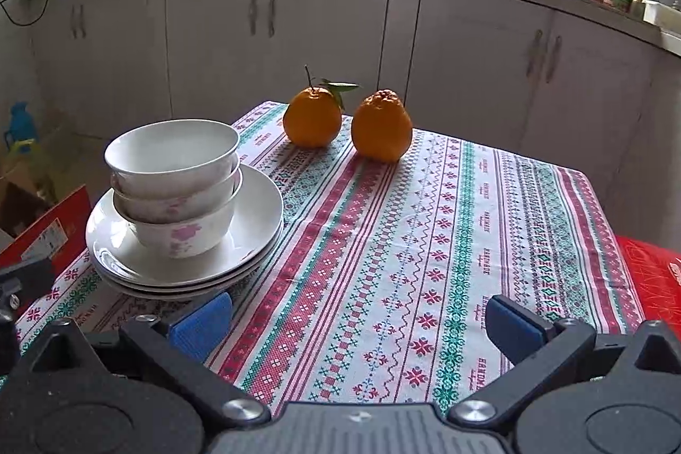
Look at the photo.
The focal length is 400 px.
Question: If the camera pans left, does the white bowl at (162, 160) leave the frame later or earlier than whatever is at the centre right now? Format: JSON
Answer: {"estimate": "later"}

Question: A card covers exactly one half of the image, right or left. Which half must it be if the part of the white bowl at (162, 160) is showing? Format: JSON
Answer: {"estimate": "right"}

